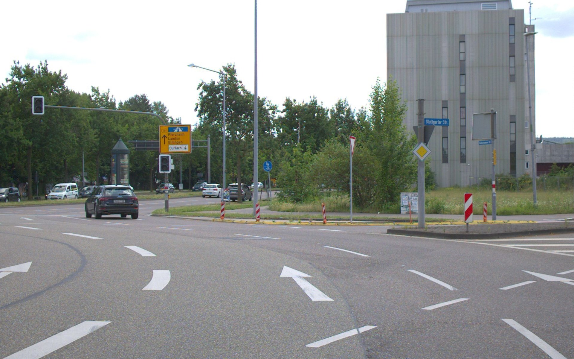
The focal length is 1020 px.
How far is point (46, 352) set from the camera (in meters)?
8.12

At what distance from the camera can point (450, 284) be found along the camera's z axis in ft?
46.1

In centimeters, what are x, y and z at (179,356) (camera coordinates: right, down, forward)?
(-83, 141, 809)

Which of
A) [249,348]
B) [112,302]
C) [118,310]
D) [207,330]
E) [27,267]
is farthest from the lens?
[27,267]

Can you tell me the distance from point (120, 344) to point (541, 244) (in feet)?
53.6

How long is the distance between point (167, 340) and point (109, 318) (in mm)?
1482

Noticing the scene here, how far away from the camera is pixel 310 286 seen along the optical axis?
1349 cm

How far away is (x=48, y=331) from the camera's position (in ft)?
30.1

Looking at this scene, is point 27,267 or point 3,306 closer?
point 3,306

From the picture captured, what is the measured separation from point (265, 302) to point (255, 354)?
338cm

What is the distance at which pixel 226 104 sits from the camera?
78223 millimetres

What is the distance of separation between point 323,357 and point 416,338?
4.42 feet

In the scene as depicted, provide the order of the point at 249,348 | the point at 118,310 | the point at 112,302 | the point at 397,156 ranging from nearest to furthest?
the point at 249,348 → the point at 118,310 → the point at 112,302 → the point at 397,156

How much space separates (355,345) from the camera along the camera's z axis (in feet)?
28.9

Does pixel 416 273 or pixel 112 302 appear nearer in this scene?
pixel 112 302

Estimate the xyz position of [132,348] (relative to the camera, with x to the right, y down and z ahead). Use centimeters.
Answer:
(-125, 140, 838)

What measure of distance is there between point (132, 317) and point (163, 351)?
6.39ft

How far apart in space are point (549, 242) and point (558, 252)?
3.09 metres

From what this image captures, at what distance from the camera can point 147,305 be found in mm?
11050

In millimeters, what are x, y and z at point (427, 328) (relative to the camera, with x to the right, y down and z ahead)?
(1378, 1468, 9944)

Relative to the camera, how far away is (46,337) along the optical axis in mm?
8865

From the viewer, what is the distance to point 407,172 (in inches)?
1937
